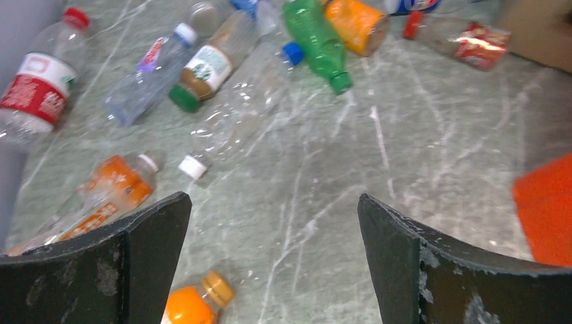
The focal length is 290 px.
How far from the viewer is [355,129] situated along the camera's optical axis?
0.421m

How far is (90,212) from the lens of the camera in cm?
32.5

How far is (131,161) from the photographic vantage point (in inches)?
15.90

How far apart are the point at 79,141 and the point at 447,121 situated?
0.536m

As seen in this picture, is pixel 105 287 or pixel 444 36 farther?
pixel 444 36

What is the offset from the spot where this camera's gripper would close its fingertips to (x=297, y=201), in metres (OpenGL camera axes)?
(0.023, -0.032, -0.236)

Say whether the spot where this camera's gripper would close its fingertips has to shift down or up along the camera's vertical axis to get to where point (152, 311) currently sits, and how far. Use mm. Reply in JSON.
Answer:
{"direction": "down", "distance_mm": 38}

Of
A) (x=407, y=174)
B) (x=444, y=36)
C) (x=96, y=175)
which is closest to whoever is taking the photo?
(x=96, y=175)

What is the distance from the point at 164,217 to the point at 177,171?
0.301 metres

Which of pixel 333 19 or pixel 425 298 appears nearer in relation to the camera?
pixel 425 298

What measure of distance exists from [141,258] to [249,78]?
1.259 ft

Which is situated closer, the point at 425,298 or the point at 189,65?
the point at 425,298

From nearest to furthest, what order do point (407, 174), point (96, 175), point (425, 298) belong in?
point (425, 298), point (96, 175), point (407, 174)

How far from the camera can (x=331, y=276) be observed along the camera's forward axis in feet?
1.160

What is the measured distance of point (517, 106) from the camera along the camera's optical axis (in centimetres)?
43.3

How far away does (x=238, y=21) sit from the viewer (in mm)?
433

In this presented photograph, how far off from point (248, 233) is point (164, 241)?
0.259m

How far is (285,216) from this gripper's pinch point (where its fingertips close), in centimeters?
23.5

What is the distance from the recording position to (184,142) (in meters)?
0.415

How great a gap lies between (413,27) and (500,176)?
0.845ft

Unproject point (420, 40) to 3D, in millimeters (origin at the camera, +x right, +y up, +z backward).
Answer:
(220, 200, -469)

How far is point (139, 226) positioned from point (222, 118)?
34.4 centimetres

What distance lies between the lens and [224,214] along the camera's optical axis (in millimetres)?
380

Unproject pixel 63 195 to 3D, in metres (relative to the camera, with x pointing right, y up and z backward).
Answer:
(-0.301, -0.043, -0.390)

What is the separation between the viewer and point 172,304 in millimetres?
298

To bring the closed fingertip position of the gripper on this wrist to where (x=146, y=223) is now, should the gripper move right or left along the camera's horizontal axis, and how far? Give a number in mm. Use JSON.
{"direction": "left", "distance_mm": 43}

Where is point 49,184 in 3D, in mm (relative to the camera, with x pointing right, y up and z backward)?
(-323, -28, -394)
